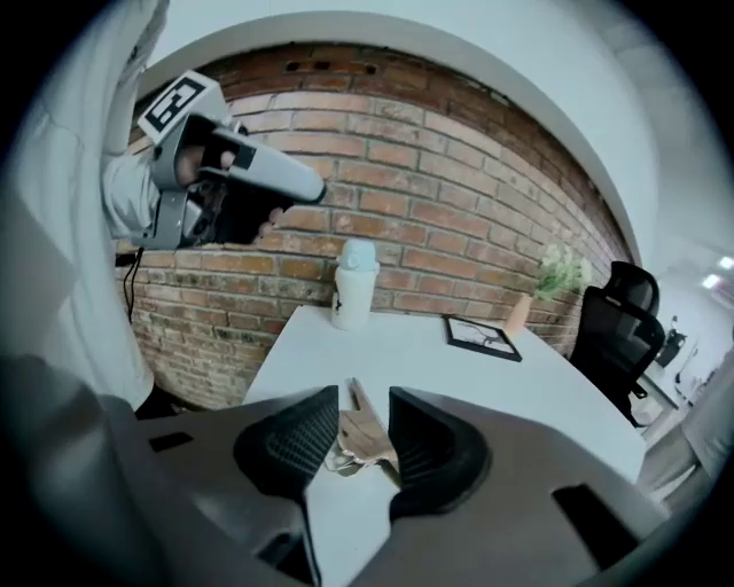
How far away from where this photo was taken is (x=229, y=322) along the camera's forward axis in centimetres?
44.7

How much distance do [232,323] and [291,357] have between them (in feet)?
1.101

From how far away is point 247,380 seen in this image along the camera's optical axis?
542 mm

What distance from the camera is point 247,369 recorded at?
52.2cm

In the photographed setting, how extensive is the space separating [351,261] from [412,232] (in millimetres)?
190

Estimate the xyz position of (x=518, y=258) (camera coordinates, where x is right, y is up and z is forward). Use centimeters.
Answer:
(48.9, 12.6, 44.7)

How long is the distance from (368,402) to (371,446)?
0.197ft

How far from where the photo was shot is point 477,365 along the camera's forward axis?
1.013ft

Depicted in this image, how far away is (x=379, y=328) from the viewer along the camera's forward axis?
39.8 cm

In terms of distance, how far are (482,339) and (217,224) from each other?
54.2 cm

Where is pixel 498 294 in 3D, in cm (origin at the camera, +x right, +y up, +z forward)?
(43.0, 1.1, 49.0)

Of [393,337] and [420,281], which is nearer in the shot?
[393,337]

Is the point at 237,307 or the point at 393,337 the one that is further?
the point at 237,307

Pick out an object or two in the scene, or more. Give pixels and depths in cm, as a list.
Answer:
- metal clip [365, 433]: 17.0 cm

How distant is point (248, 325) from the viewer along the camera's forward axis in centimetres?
45.6

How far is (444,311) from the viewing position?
49.3 cm

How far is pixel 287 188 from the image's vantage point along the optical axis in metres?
0.116

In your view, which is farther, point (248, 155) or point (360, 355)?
point (360, 355)
